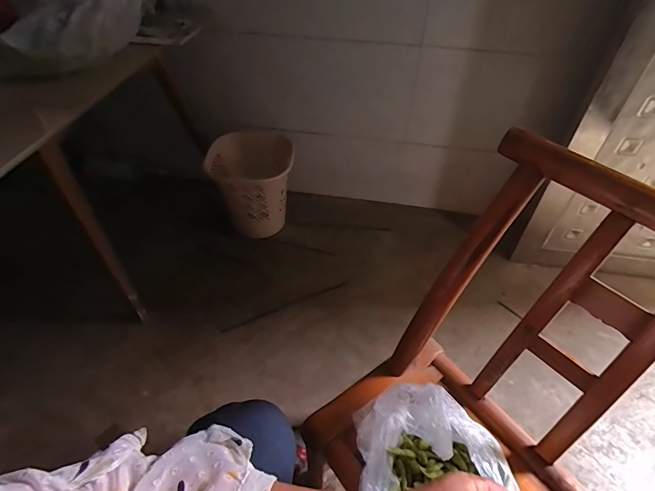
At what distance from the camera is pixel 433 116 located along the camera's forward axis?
1185 mm

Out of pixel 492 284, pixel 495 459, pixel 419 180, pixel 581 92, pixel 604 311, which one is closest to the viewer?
pixel 604 311

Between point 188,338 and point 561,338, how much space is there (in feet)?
3.434

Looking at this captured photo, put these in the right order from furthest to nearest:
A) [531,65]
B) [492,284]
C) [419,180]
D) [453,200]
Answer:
[419,180], [453,200], [492,284], [531,65]

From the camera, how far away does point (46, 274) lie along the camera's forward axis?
107.3 centimetres

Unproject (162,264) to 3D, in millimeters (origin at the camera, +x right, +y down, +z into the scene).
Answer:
(-562, 64, 1311)

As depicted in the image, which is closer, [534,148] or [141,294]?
[534,148]

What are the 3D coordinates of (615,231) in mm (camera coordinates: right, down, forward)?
(328, -16, 437)

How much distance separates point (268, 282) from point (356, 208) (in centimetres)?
47.3

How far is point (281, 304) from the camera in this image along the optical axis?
3.686 feet

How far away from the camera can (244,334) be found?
1.066 m

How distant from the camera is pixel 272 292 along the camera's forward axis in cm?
116.1

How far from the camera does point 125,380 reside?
1009 millimetres

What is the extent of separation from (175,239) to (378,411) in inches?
39.10

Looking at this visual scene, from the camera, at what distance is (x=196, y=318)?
110.5 centimetres

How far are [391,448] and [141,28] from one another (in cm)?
99.8

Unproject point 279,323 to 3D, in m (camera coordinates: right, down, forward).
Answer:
(-0.136, 0.221, 1.082)

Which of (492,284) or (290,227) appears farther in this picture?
(290,227)

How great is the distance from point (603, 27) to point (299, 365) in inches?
41.11

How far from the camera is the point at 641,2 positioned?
752 mm

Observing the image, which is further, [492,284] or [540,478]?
[492,284]

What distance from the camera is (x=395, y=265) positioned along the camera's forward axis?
3.877ft

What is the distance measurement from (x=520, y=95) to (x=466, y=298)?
0.589 meters
